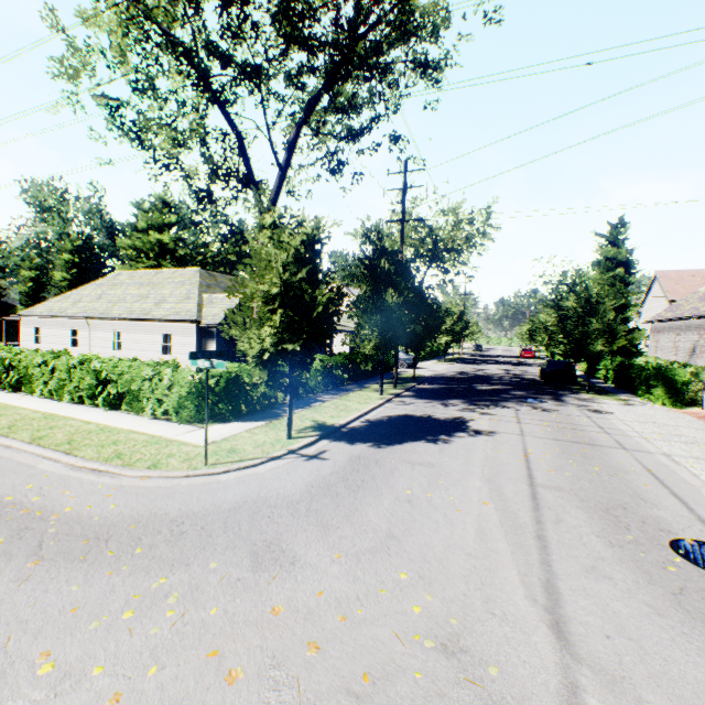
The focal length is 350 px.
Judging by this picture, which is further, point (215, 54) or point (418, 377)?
point (418, 377)

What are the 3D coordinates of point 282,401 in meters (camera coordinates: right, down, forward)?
(-2.89, 2.03, 14.56)

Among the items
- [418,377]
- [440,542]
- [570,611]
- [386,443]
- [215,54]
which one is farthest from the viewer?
[418,377]

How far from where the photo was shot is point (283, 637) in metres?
3.54

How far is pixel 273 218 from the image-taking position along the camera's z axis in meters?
9.16

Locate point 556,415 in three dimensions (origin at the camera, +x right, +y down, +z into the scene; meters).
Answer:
(8.34, 2.59, 14.39)

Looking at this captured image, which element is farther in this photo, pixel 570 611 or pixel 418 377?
pixel 418 377

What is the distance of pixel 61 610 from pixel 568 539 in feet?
22.0

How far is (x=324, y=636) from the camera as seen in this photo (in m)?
3.57

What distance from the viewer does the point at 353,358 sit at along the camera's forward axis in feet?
74.4

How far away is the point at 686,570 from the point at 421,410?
388 inches

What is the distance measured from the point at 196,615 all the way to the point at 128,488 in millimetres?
3788

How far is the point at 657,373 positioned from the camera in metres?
17.2

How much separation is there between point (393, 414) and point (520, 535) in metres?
8.12

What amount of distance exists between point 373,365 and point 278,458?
50.9 feet

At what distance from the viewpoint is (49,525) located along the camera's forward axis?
529 centimetres

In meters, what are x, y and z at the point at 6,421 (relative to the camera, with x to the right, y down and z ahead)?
(-10.10, 2.01, 10.28)

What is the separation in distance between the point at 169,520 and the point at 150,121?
18.3 meters

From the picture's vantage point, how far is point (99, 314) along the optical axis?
26.4m

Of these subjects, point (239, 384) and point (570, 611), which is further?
point (239, 384)

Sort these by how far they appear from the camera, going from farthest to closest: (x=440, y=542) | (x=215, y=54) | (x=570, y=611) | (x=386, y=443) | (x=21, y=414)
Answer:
(x=215, y=54) > (x=21, y=414) > (x=386, y=443) > (x=440, y=542) > (x=570, y=611)

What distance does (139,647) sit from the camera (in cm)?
336

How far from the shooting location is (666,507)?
6730mm
